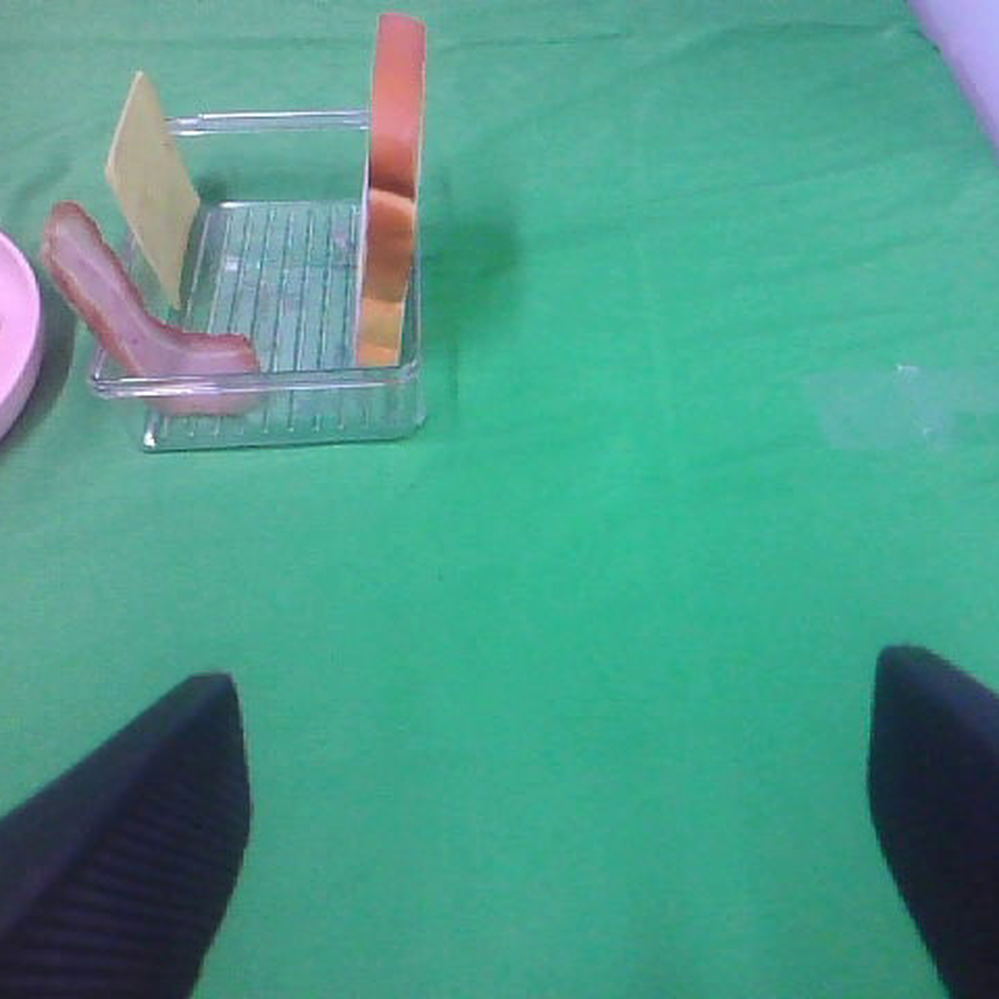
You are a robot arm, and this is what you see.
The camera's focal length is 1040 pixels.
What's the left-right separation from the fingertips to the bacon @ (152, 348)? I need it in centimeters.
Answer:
For the bacon @ (152, 348): 16.0 cm left.
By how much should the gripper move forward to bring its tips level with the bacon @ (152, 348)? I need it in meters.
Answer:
Still 0.338 m.
